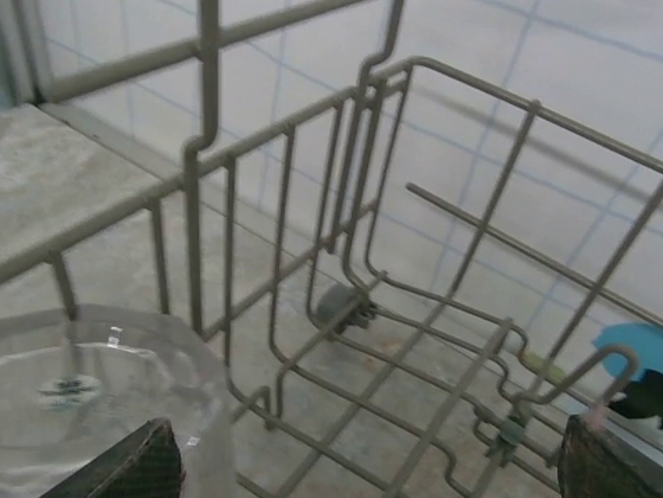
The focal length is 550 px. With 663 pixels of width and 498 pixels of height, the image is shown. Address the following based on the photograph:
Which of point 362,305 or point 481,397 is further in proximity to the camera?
point 362,305

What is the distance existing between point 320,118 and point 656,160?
0.204m

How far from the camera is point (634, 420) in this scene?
339mm

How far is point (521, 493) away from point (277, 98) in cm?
28.6

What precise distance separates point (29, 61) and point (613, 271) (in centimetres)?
50.1

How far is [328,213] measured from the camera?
0.405 m

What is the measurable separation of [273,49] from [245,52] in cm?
2.4

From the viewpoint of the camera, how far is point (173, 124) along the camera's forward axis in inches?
17.84

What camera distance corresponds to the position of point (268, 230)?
0.422 metres

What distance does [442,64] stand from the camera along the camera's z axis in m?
0.290

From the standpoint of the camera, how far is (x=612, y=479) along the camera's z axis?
0.238ft

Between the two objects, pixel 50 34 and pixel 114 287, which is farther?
pixel 50 34

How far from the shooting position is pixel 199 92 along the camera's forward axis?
0.417 meters

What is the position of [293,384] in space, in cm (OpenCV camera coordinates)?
(-2.0, 7.4, 30.1)

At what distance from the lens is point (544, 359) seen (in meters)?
0.342

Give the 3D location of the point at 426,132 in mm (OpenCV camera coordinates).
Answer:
(57, -70, 326)

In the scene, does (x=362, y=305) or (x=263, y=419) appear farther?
(x=362, y=305)

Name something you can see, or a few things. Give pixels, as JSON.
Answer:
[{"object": "clear glass", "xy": [20, 416]}]
